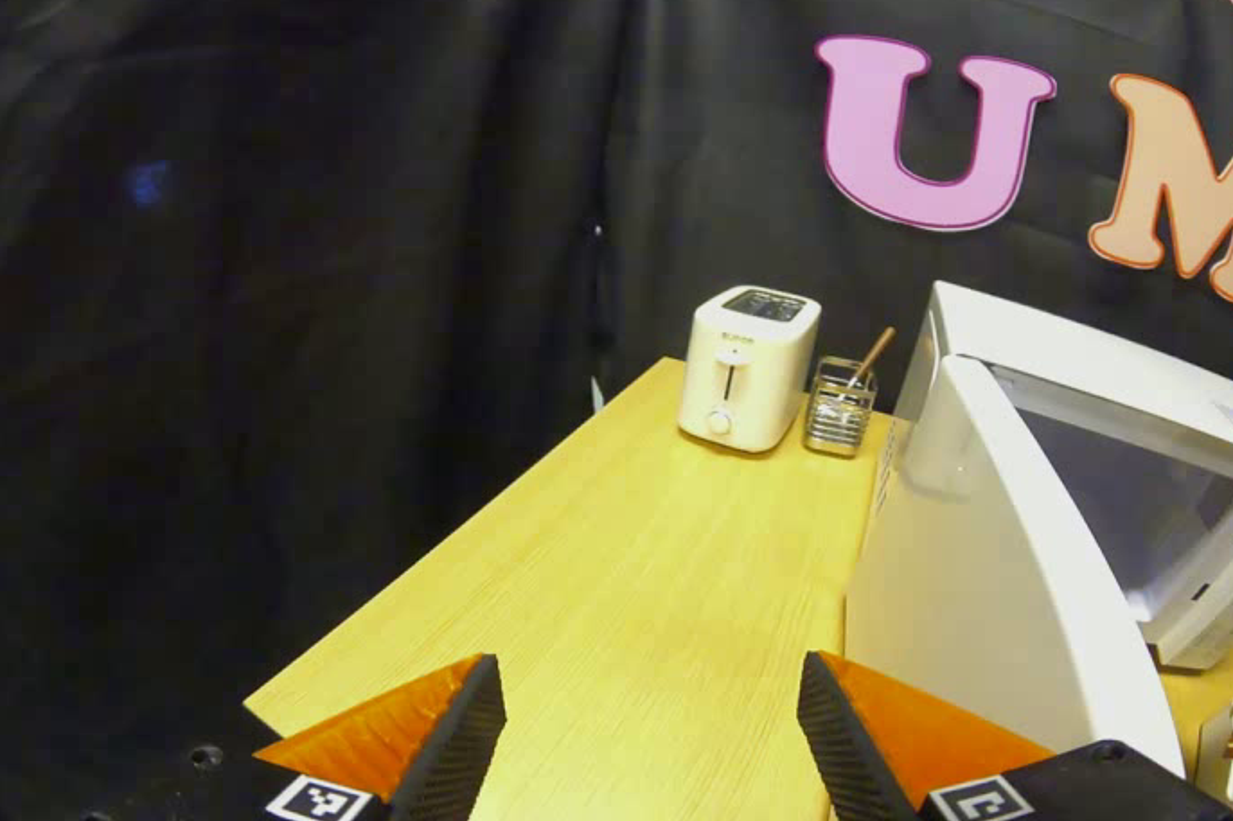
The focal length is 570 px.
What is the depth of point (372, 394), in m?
0.564
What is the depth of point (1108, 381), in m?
0.311
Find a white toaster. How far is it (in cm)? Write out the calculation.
Position in the image: (753, 320)
Opposite edges: (688, 355), (806, 379)
Apparent size = √((806 - 688)² + (379 - 355)²) = 120 px
Real size ≈ 13.0 cm
Depth = focal length × real size / apparent size = 570 × 13.0 / 120 = 61.8 cm
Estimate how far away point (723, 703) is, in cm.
32.9
